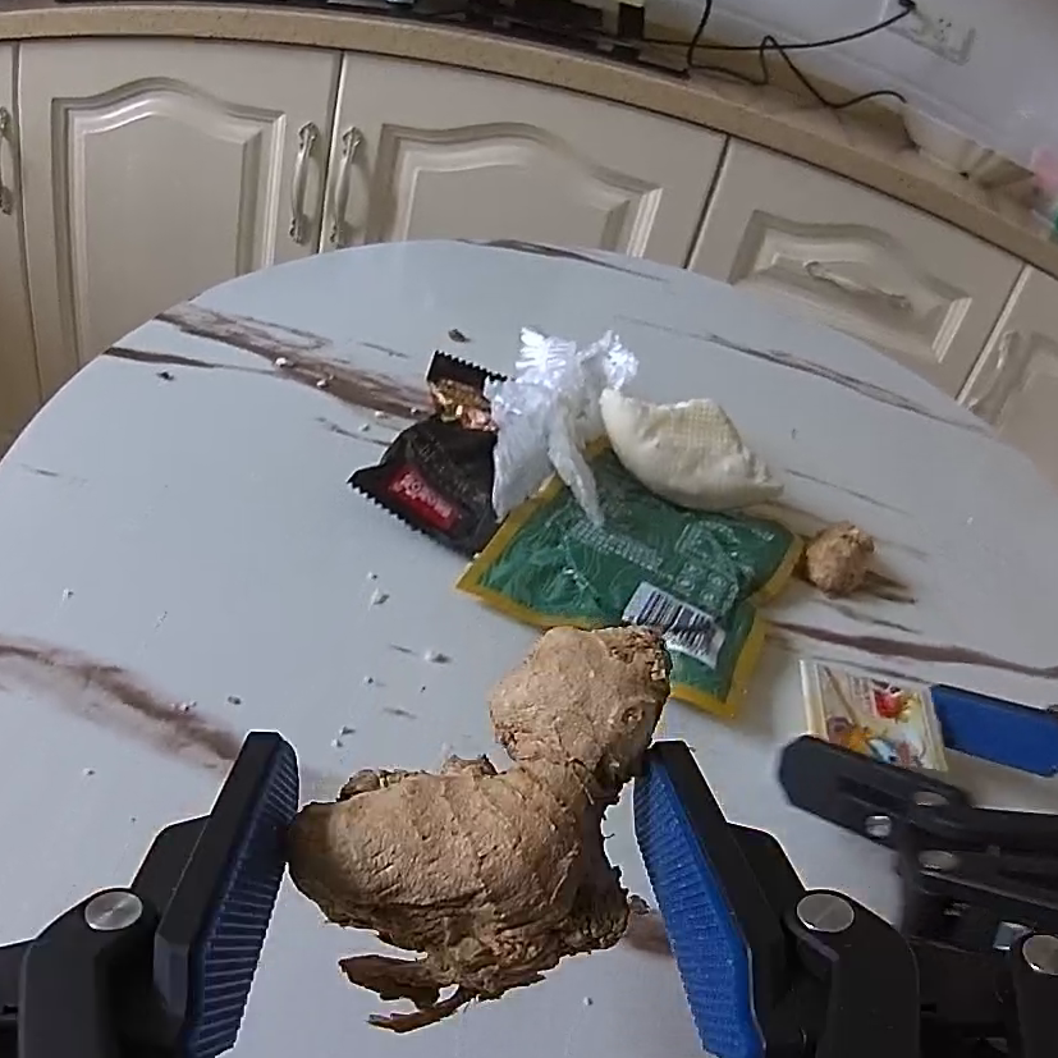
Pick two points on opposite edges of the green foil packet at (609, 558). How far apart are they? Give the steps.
Actual size ~ 10.7 cm
Edges: (509, 516), (763, 625)
Size in pixels = sqrt((763 - 509)**2 + (625 - 516)**2) = 276 px
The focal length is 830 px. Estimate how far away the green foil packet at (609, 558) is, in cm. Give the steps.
Depth = focal length * actual size / size in pixels = 830 * 10.7 / 276 = 32.2 cm
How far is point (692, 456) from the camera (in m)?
0.336
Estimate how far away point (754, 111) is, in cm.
78.8
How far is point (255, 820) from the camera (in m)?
0.098
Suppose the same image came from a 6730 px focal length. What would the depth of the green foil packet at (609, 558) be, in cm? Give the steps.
Depth = focal length * actual size / size in pixels = 6730 * 10.7 / 276 = 260.9 cm
